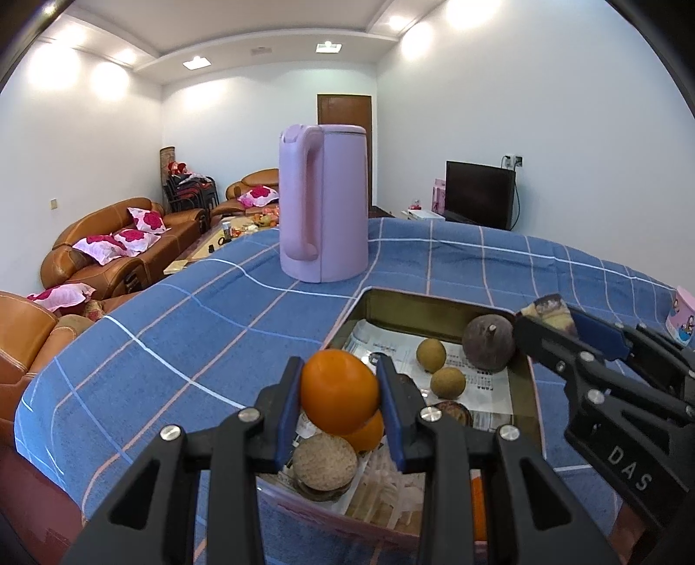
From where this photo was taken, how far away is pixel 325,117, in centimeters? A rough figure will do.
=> 349
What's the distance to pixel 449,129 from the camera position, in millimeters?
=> 1929
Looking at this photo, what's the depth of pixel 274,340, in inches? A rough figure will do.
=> 10
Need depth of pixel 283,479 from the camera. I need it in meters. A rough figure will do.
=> 0.13
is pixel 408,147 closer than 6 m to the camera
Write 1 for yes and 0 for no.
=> 1
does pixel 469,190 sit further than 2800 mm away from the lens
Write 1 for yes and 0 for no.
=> 0
